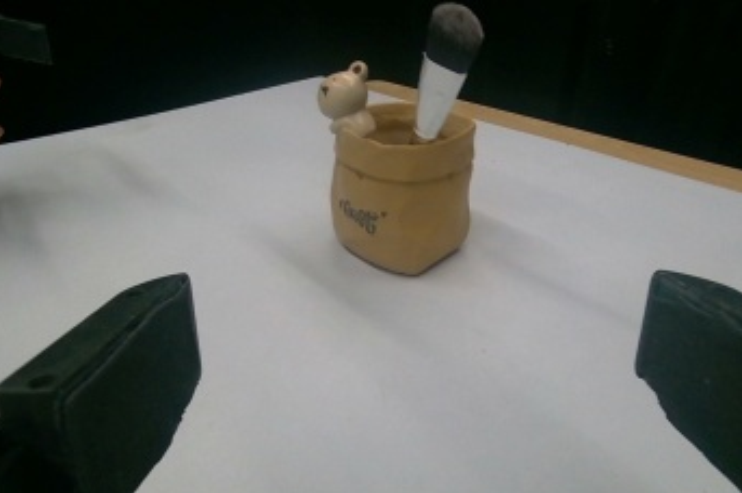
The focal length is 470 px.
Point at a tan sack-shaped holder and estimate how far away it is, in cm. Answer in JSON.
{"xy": [403, 200], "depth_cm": 24.3}
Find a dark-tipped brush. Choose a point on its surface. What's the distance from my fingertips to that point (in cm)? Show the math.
Where the fingertips would meet: at (412, 286), depth: about 11.2 cm
Dark-tipped brush: at (446, 65), depth: about 19.2 cm
Forward = object depth - fingertip depth = 19.2 - 11.2 = 8.0 cm
Right of the fingertips: about 2.0 cm
Down from the fingertips: about -8.5 cm
Straight-line distance = sqrt(forward^2 + right^2 + down^2) = sqrt(8.0^2 + 2.0^2 + (-8.5)^2) = 11.8 cm
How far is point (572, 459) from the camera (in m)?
0.174
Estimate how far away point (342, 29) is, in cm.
126.5
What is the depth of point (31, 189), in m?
0.386
